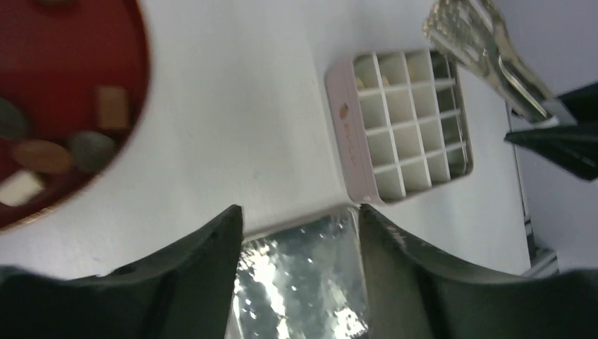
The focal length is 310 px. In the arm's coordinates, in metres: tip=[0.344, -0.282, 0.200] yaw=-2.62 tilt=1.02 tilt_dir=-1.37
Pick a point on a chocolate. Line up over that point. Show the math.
Chocolate: pixel (43, 156)
Going straight down, the gripper lands at: (219, 198)
Error right in the image ~ -0.143 m
Error up in the image ~ 0.037 m
Image right, in the arm's axes = (cos(yaw), sin(yaw)) = (cos(-2.62), sin(-2.62)) = (-0.867, -0.498)
Image up, in the arm's axes = (-sin(yaw), cos(yaw)) = (0.498, -0.867)
Move = error right * image right + error up * image up = -0.143 * (-0.867, -0.498) + 0.037 * (0.498, -0.867) = (0.142, 0.039) m
Target = tip + move = (0.344, -0.282) + (0.142, 0.039) = (0.486, -0.243) m
Distance to move = sqrt(0.142**2 + 0.039**2) = 0.147 m
Lined up to begin with (within 0.02 m)? 0.147 >= 0.02, so no
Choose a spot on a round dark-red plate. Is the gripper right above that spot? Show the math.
Round dark-red plate: pixel (70, 42)
Going straight down, the gripper lands at: (219, 198)
Error right in the image ~ -0.130 m
Error up in the image ~ 0.138 m
Image right, in the arm's axes = (cos(yaw), sin(yaw)) = (cos(-2.62), sin(-2.62)) = (-0.867, -0.498)
Image up, in the arm's axes = (-sin(yaw), cos(yaw)) = (0.498, -0.867)
Move = error right * image right + error up * image up = -0.130 * (-0.867, -0.498) + 0.138 * (0.498, -0.867) = (0.181, -0.055) m
Target = tip + move = (0.344, -0.282) + (0.181, -0.055) = (0.525, -0.337) m
Distance to move = sqrt(0.181**2 + (-0.055)**2) = 0.189 m
Lined up (within 0.02 m)? 0.189 >= 0.02, so no
